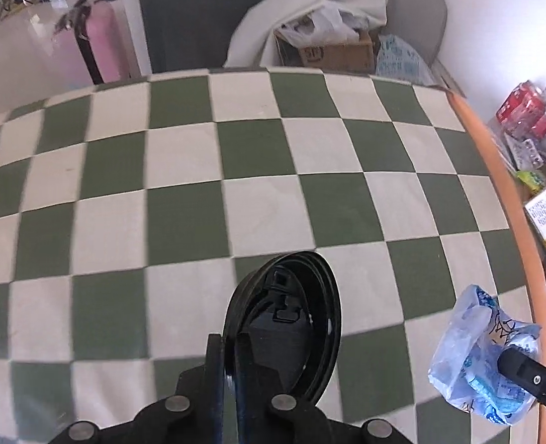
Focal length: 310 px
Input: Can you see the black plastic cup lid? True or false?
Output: true
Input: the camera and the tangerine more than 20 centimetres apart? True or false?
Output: This photo doesn't show any tangerine.
